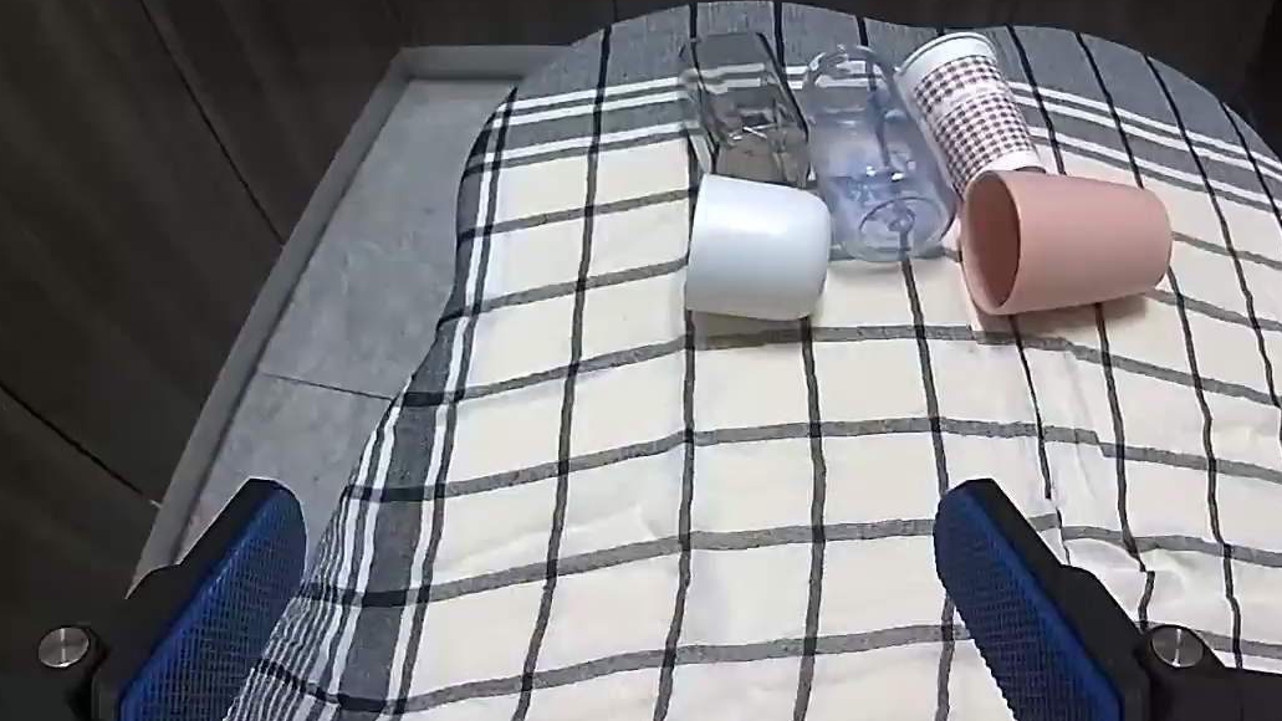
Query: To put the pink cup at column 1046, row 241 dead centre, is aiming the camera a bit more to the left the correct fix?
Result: No
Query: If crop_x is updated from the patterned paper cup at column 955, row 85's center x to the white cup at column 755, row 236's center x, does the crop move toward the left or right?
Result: Left
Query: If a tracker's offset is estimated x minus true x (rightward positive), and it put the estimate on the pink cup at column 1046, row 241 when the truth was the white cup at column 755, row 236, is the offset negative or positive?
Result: Positive
